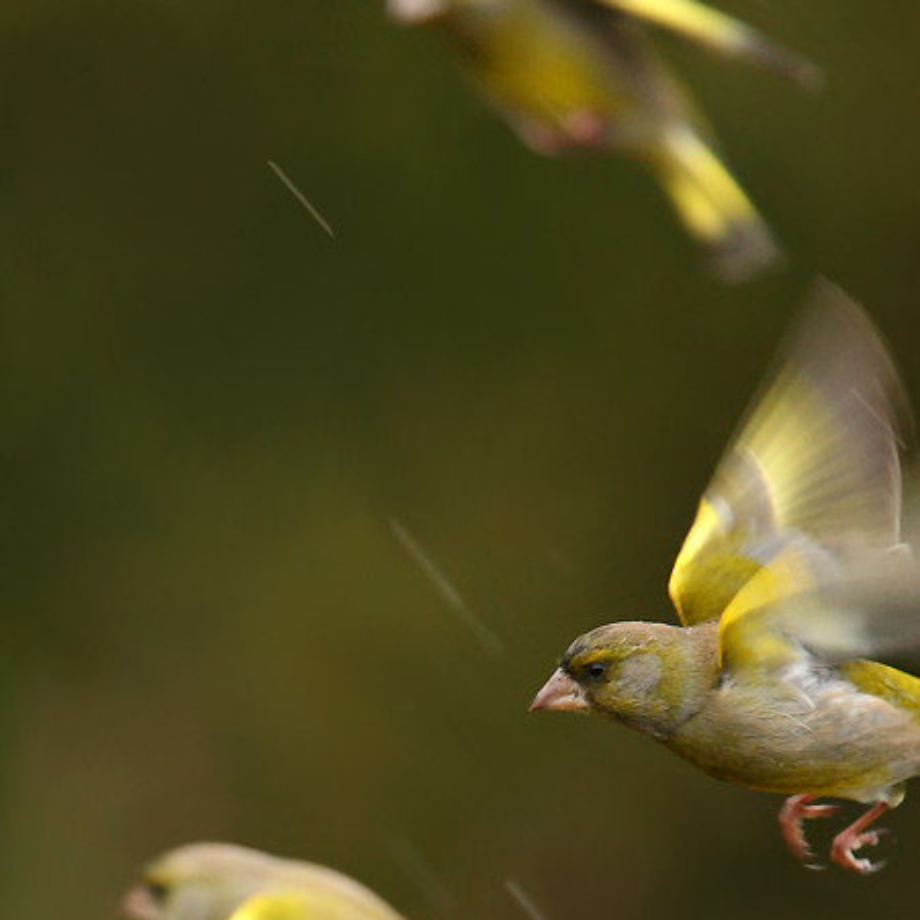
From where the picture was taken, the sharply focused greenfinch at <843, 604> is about 745 mm away.
